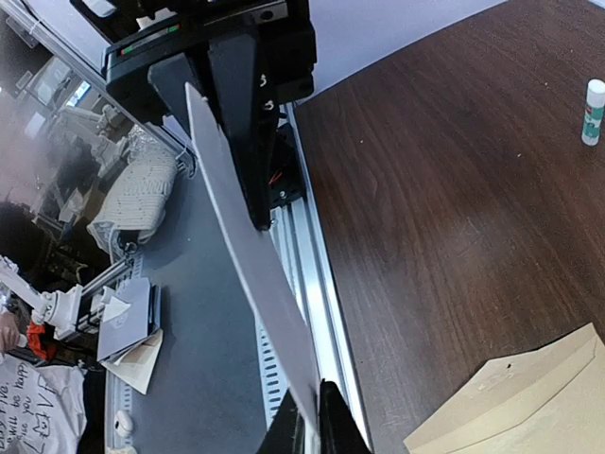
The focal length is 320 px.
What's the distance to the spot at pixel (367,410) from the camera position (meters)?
It's roughly 0.30 meters from the lens.

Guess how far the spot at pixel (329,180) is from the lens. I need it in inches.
Roughly 19 inches.

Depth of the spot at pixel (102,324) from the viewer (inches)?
Roughly 24 inches from the viewpoint.

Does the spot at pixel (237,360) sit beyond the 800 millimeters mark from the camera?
No

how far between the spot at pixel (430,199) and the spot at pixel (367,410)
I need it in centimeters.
Approximately 26 centimeters.

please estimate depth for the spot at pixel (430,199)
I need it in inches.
Approximately 15 inches.

